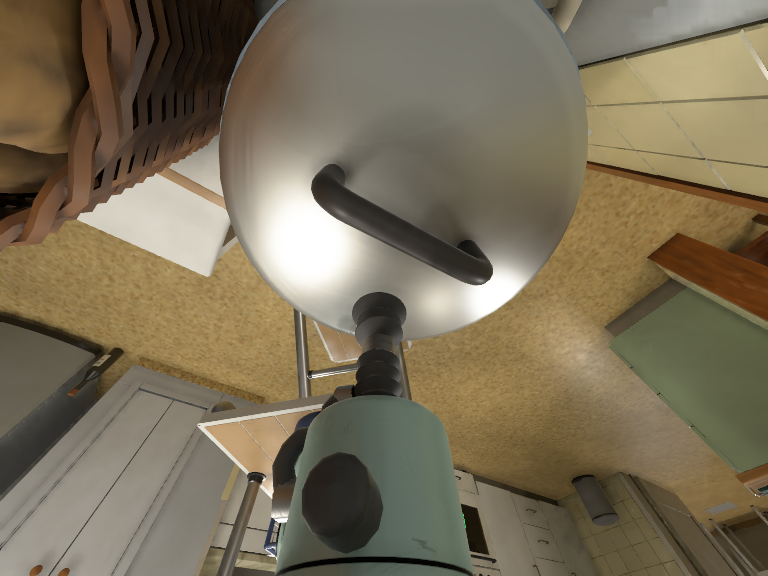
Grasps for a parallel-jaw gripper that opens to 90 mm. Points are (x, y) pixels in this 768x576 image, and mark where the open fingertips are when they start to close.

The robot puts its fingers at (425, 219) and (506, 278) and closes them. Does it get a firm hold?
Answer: No

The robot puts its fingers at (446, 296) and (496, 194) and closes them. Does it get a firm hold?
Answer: Yes

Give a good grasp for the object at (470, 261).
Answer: [[386, 247], [422, 186]]

